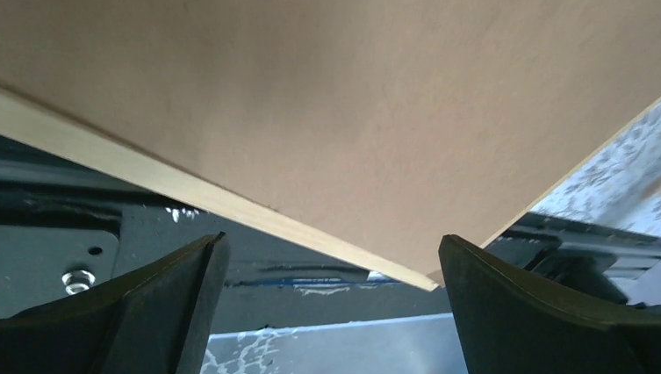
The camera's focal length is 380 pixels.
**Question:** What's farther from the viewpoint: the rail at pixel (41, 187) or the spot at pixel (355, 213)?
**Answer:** Measured from the camera, the farther of the rail at pixel (41, 187) and the spot at pixel (355, 213) is the spot at pixel (355, 213).

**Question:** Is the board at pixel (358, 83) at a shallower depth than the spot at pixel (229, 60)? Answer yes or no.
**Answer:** no

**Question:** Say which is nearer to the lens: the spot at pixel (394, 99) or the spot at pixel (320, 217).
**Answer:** From the camera's viewpoint, the closer of the spot at pixel (394, 99) and the spot at pixel (320, 217) is the spot at pixel (394, 99).

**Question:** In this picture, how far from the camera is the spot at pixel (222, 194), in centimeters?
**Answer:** The camera sees the spot at pixel (222, 194) at a depth of 18.6 centimeters.

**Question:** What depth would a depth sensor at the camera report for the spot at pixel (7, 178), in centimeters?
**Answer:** The spot at pixel (7, 178) lies at roughly 15.8 centimeters from the camera.

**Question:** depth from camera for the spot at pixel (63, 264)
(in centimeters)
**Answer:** The spot at pixel (63, 264) is at a depth of 19.7 centimeters.

